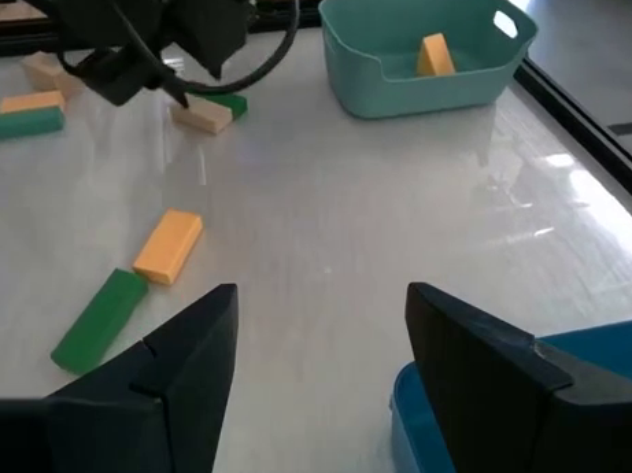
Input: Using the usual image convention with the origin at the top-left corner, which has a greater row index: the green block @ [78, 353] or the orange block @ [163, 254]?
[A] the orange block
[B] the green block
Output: B
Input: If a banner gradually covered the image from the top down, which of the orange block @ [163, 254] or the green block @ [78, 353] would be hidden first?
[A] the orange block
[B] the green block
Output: A
